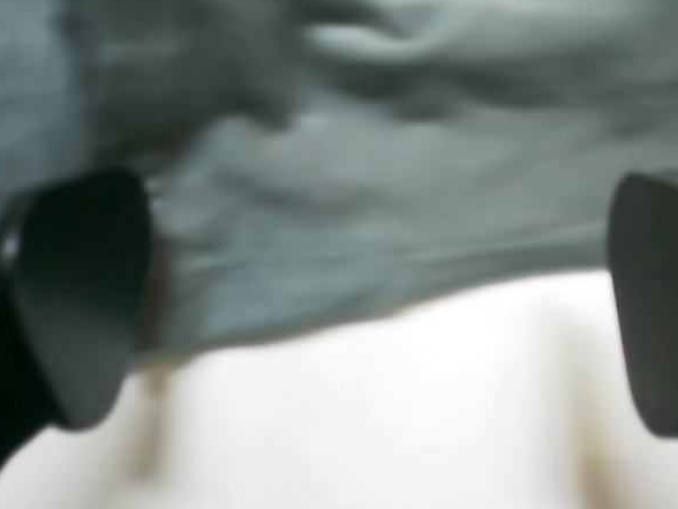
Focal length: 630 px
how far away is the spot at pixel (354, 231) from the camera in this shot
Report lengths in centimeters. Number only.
12.4

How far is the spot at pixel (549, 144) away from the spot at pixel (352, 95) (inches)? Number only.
1.7

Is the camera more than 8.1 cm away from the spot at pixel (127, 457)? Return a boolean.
true

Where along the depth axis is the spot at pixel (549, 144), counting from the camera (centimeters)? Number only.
13.1

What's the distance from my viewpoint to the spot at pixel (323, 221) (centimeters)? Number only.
12.3

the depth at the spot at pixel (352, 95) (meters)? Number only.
0.123

